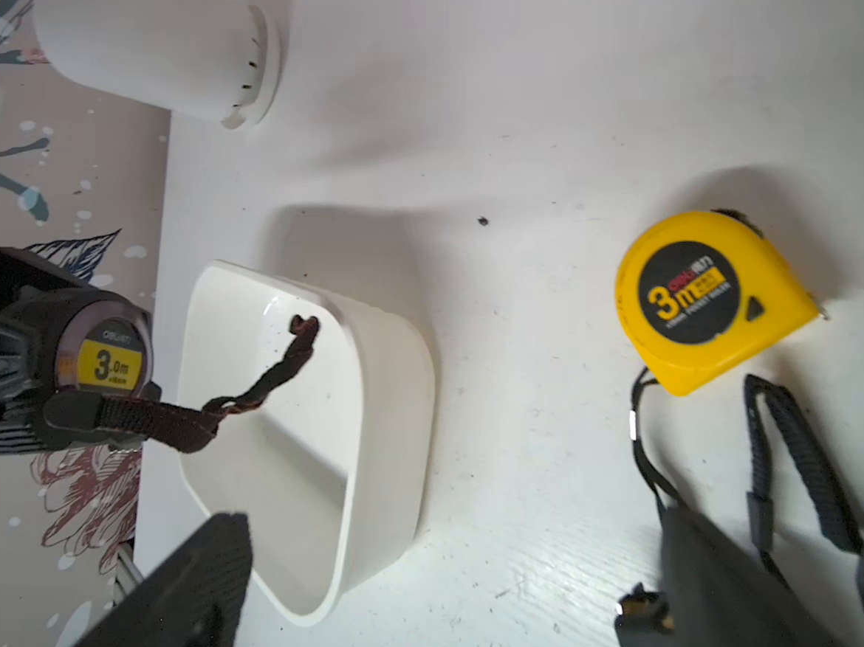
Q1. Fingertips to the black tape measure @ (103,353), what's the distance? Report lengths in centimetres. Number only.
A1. 16

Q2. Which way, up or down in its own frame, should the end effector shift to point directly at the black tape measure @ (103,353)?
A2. down

